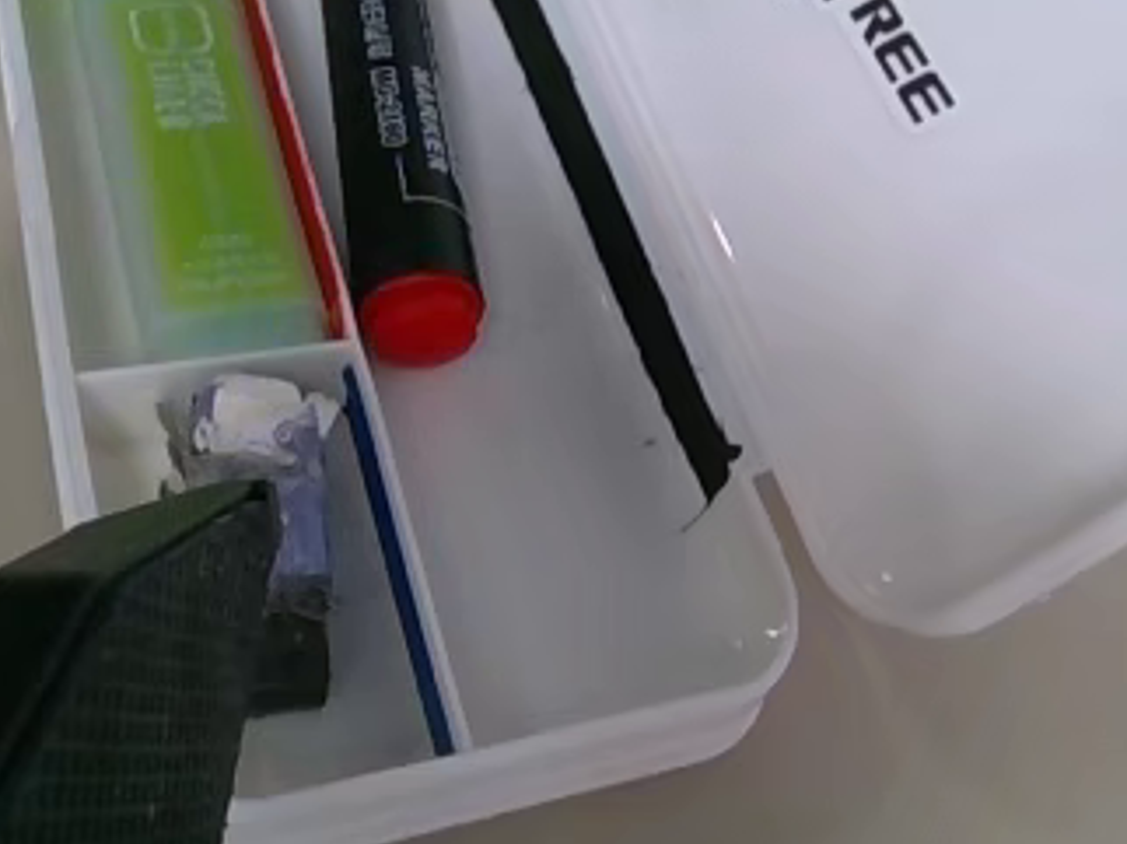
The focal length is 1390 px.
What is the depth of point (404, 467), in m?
0.199
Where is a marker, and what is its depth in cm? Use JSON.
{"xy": [414, 278], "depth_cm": 19.4}
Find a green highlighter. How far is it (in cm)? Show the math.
Position in the image: (211, 243)
Edge pixels: (92, 107), (253, 75)
Span in pixels = sqrt((253 - 92)^2 + (107 - 75)^2) = 164 px
True span ≈ 2.4 cm
Depth = focal length * true span / span in pixels = 1390 * 2.4 / 164 = 20.3 cm
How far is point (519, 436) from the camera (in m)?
0.206
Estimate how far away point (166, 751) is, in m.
0.079
